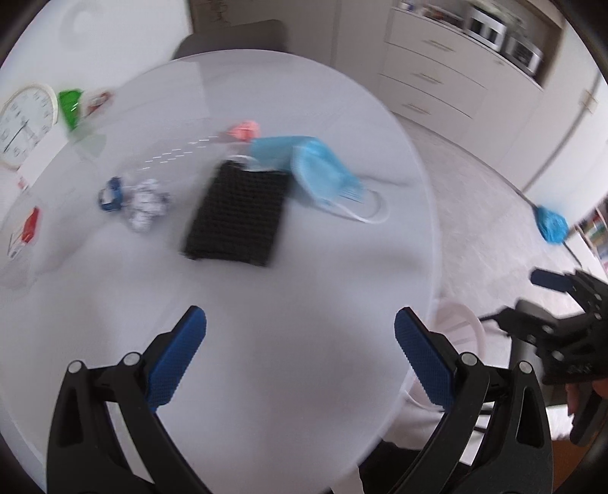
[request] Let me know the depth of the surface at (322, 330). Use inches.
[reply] 8.2
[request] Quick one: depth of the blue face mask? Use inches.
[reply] 10.0
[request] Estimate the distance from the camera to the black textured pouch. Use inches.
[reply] 9.6
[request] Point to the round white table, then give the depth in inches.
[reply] (285, 289), 8.9 inches
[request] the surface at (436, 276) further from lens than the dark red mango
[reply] No dark red mango in this image
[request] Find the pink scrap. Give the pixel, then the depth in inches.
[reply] (245, 130), 11.8 inches
